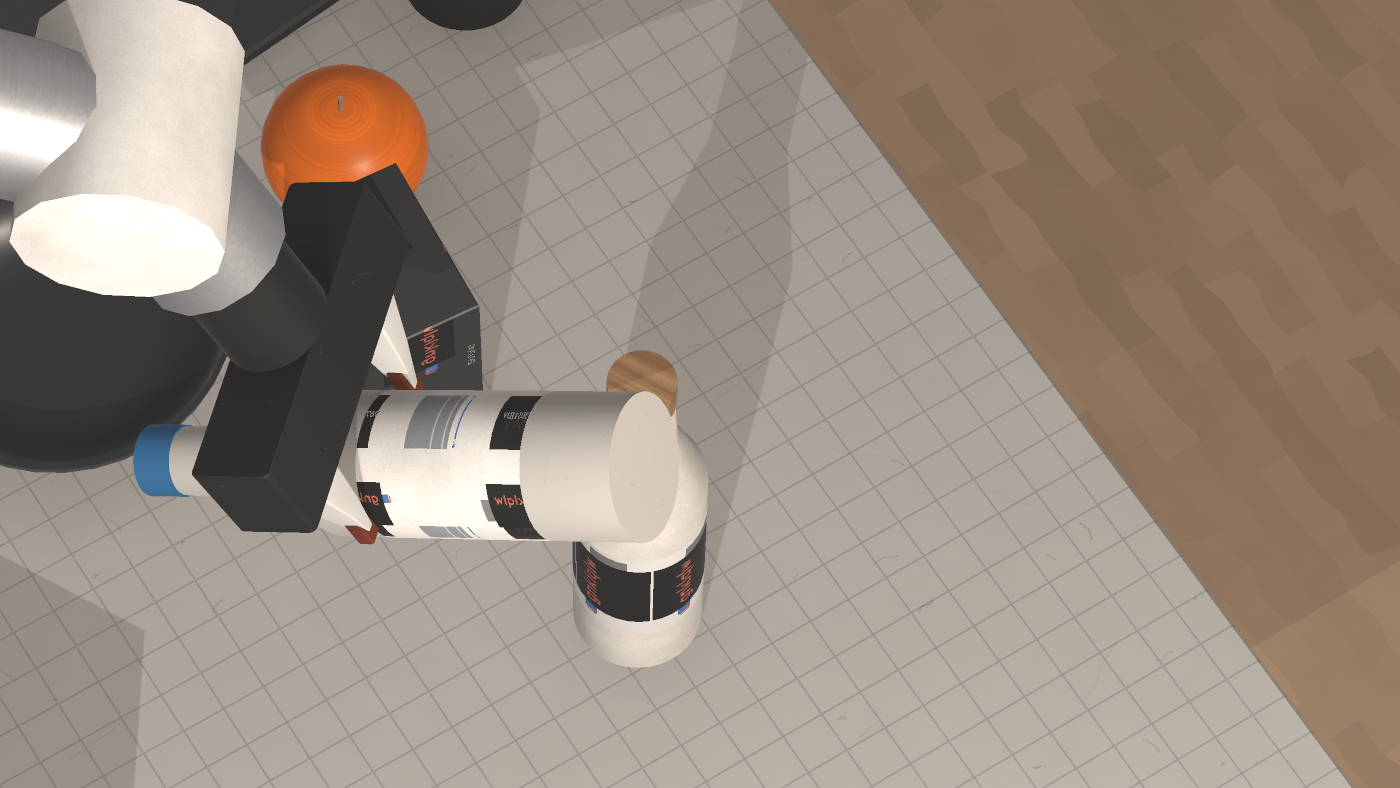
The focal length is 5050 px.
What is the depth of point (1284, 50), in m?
3.222
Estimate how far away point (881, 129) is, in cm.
319.0
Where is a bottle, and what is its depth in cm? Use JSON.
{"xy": [483, 464], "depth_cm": 199.7}
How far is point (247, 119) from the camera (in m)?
2.457
